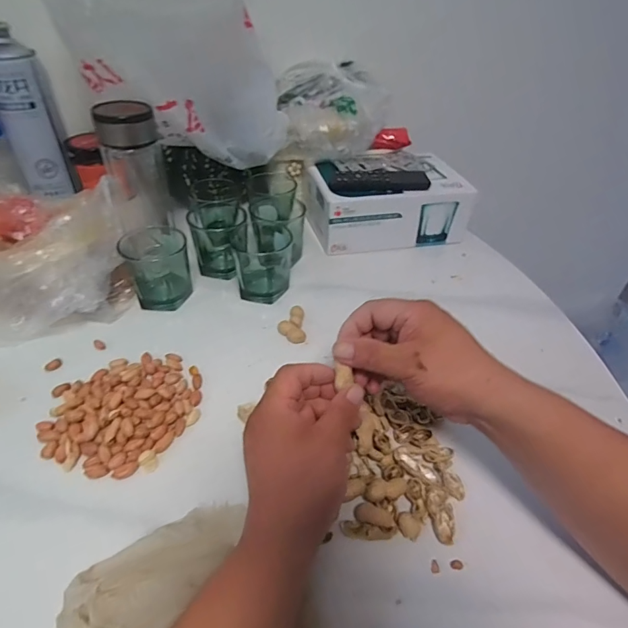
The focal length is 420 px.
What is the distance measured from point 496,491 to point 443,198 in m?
0.411

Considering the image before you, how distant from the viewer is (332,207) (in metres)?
0.574

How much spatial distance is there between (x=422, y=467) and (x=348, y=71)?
24.66 inches

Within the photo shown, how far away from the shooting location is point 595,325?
1.660 metres

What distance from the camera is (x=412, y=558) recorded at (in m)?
0.312

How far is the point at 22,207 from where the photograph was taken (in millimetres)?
517

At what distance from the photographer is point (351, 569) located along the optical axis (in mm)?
302

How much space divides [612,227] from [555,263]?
26.4cm

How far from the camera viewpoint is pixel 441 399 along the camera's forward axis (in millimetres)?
291

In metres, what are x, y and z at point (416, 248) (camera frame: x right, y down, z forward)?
(0.160, -0.102, 0.656)

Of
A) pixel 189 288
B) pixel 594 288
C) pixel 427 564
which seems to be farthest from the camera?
pixel 594 288

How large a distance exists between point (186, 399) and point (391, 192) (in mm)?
396

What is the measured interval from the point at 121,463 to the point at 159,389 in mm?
72

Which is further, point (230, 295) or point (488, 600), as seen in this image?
point (230, 295)

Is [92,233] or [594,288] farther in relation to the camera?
[594,288]

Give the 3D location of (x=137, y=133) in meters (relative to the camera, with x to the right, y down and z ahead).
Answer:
(-0.195, -0.200, 0.463)

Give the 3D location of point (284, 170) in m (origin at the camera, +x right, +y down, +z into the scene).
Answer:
(-0.048, -0.232, 0.676)

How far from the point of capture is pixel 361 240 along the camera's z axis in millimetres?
649

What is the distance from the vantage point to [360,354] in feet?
1.018

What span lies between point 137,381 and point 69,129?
53.0 centimetres

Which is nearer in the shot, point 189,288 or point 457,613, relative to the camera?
point 457,613

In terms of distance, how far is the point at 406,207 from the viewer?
0.610 m

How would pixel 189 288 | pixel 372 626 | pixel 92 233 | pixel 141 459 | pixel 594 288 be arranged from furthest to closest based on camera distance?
pixel 594 288
pixel 189 288
pixel 92 233
pixel 141 459
pixel 372 626
